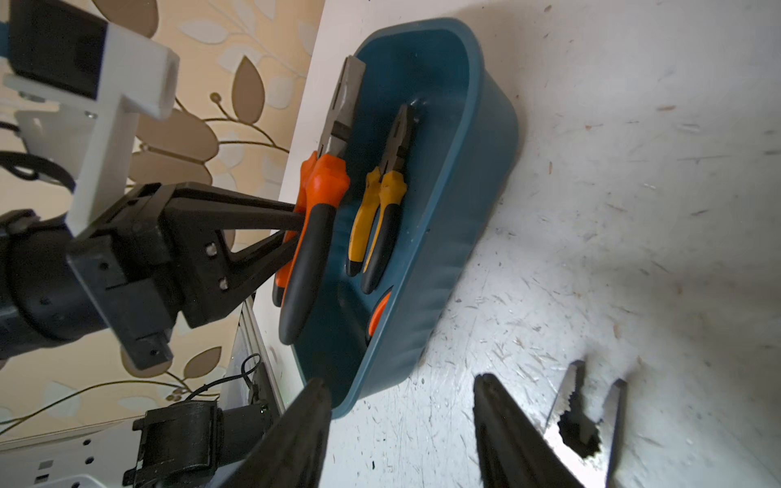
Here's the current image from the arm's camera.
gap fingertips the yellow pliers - 6.6 in
